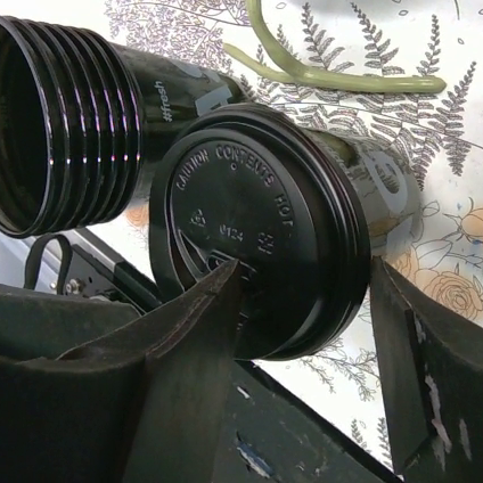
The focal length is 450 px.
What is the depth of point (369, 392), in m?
0.253
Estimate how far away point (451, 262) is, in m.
0.212
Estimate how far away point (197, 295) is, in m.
0.110
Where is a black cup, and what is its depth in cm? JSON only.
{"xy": [70, 115], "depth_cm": 16.0}
